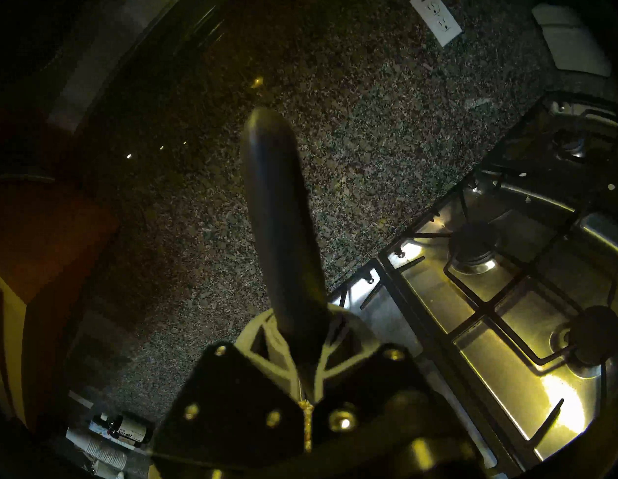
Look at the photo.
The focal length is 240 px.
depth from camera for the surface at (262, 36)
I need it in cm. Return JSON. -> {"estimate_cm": 36.1}
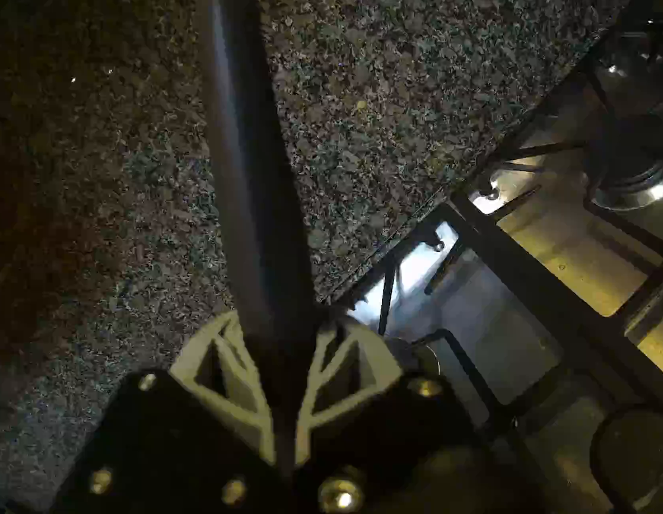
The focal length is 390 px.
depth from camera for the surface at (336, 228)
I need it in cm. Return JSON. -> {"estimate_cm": 51.6}
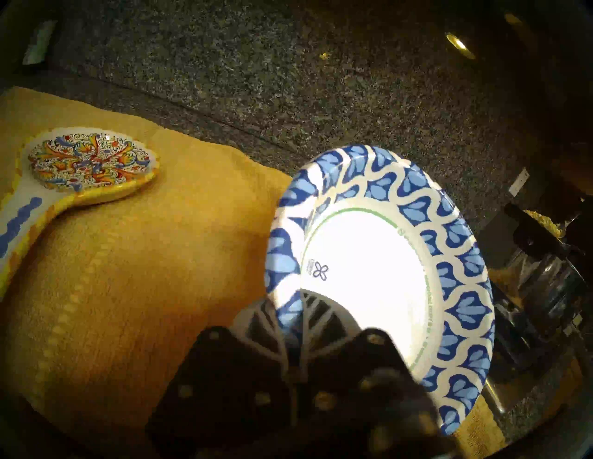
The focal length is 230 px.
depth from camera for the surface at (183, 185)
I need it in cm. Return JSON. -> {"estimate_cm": 20.0}
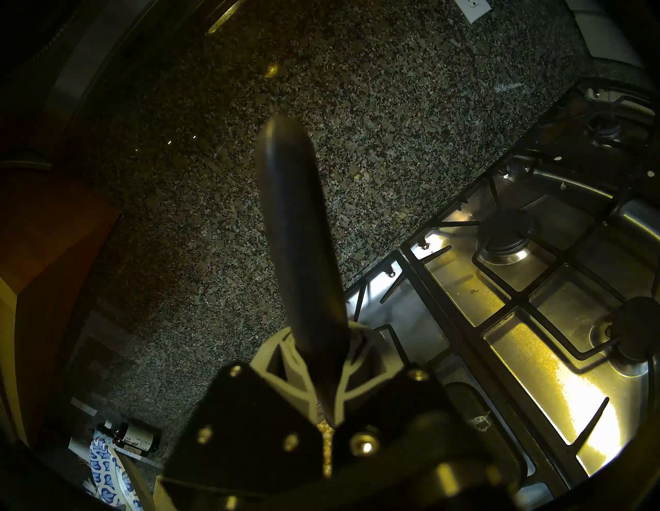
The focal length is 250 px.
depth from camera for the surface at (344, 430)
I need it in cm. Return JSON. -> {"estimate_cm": 6.1}
